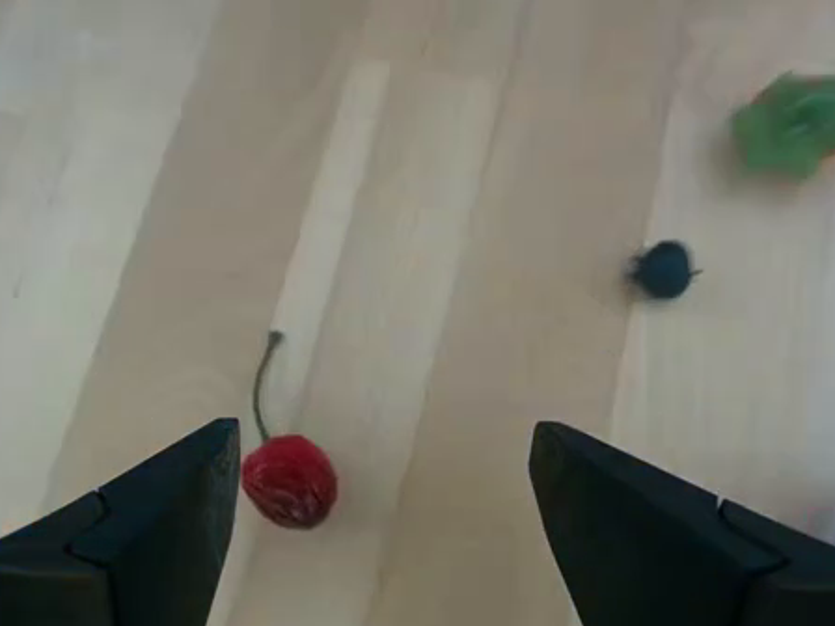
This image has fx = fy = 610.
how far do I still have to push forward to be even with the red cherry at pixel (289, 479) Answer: ~2.7 centimetres
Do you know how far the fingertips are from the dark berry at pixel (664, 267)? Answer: ~9.6 centimetres
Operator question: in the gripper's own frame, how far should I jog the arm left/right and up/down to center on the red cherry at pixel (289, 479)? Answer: Left: 2.1 centimetres, then down: 2.5 centimetres
